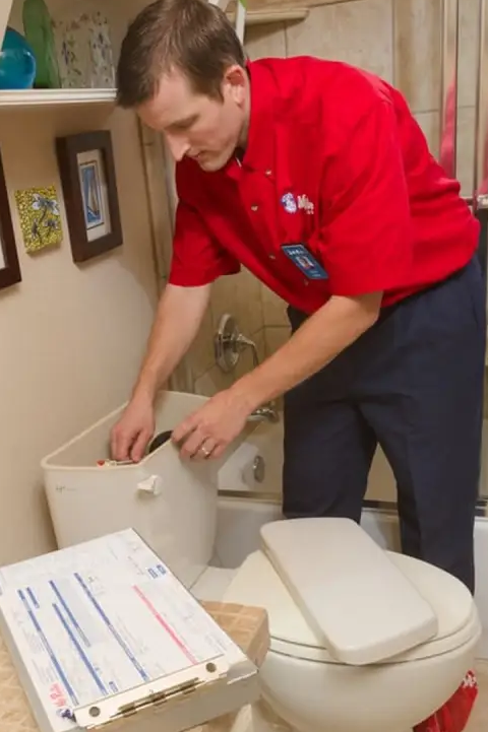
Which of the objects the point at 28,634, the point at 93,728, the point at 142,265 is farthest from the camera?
the point at 142,265

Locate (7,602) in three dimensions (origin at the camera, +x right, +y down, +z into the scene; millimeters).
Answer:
(-261, 261, 885)

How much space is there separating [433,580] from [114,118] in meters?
1.15

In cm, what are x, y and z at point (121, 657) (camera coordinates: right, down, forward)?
(-12, 28, 78)

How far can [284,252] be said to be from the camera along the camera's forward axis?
1.49 meters

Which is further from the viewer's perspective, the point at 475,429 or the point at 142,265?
the point at 142,265

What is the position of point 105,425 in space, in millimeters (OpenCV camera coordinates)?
(-268, 116, 1586)

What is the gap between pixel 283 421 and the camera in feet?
6.34

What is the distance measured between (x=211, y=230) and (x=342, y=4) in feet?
3.08

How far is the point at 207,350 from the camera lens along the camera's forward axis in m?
2.19

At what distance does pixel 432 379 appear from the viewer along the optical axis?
1560 millimetres

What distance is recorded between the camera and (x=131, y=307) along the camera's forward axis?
73.4 inches

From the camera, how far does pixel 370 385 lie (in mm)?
1588

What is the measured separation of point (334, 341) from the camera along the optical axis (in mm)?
1387

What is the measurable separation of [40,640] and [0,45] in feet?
2.43

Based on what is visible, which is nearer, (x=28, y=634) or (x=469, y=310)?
(x=28, y=634)

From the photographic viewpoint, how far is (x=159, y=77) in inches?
50.1

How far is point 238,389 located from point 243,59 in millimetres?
530

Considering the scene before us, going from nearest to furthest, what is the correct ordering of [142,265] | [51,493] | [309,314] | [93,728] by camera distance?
[93,728] → [51,493] → [309,314] → [142,265]

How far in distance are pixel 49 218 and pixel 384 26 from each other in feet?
3.78

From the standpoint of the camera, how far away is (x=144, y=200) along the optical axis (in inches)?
76.9

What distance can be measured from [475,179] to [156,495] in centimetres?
95

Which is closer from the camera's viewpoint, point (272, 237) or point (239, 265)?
point (272, 237)
